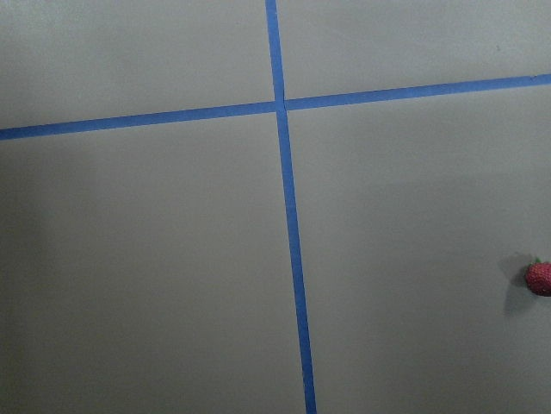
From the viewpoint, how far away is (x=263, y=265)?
372 millimetres

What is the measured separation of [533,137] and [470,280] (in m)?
0.144

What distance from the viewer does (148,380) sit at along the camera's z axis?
14.78 inches

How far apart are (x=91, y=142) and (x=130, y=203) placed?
66 millimetres

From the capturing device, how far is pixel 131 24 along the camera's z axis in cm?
36.4

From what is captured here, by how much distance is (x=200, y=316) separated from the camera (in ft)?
1.225

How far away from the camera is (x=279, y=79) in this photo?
366 millimetres

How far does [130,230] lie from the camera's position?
0.370m

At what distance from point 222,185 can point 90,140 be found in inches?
5.01

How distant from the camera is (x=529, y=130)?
36.8 centimetres

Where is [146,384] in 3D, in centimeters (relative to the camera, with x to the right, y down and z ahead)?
(-12.1, 16.4, 37.6)

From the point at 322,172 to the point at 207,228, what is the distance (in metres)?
0.118

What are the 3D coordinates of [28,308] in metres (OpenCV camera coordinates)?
(-0.230, 0.092, 0.372)

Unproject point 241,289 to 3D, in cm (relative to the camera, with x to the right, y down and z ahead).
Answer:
(-3.2, 7.4, 37.2)

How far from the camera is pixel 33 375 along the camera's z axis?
0.375 metres

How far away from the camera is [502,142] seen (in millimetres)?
368

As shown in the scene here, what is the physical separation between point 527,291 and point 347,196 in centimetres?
19.2

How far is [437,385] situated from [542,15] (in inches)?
14.02
